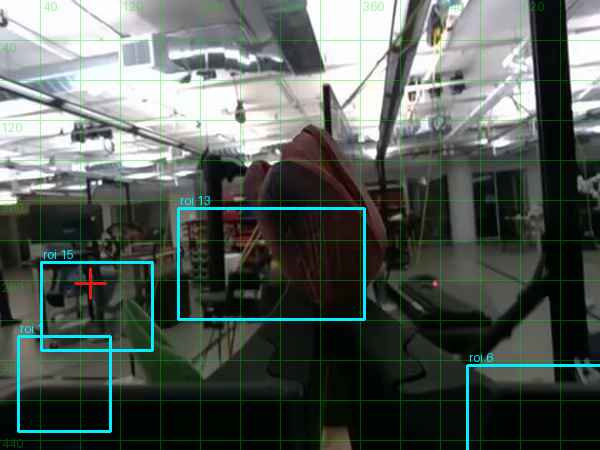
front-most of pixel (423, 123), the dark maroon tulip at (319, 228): The dark maroon tulip at (319, 228).
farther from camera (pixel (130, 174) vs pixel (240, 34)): Pixel (130, 174).
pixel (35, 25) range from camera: 253cm.
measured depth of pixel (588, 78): 403cm.
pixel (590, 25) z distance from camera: 345cm.
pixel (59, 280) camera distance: 362cm.
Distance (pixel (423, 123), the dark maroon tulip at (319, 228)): 452cm.
